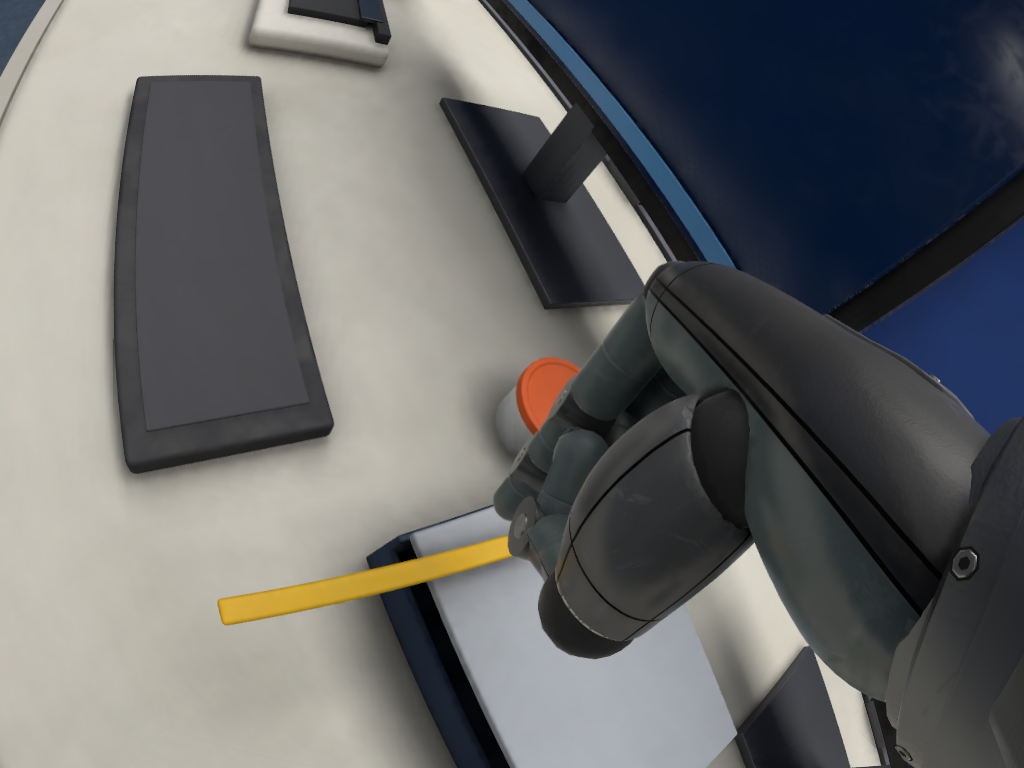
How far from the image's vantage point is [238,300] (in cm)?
33.7

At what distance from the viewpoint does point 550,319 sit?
53.2 cm

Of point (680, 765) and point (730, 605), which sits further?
point (730, 605)

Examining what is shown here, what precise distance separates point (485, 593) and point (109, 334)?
32.2cm

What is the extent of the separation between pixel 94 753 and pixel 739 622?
1.892ft

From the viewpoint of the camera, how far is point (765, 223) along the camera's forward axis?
1.207 ft

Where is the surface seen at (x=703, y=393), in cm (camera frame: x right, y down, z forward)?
(3.9, 0.2, 9.7)

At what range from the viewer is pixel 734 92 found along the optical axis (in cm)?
36.0

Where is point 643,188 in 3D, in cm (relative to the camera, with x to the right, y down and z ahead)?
(13.4, -19.9, 48.1)

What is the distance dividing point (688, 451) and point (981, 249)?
1.259 feet

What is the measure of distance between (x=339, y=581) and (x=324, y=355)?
0.708 ft

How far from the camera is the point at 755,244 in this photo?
37.9 cm

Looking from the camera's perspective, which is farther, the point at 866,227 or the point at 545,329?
the point at 545,329

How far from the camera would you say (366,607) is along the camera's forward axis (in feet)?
1.016

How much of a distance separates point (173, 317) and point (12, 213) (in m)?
0.222

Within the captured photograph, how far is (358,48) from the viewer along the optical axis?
56.6 cm

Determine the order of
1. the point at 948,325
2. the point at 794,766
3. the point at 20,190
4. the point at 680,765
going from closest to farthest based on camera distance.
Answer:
the point at 680,765 < the point at 20,190 < the point at 794,766 < the point at 948,325

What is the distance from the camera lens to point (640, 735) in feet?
0.840

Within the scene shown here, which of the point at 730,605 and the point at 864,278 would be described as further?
the point at 730,605

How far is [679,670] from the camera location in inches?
11.51

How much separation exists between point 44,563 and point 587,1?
70.5 centimetres

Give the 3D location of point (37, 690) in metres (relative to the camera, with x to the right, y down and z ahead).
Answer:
(-0.284, 0.184, 0.168)

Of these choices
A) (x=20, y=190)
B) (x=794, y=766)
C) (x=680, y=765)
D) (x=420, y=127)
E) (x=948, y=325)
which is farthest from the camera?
(x=948, y=325)
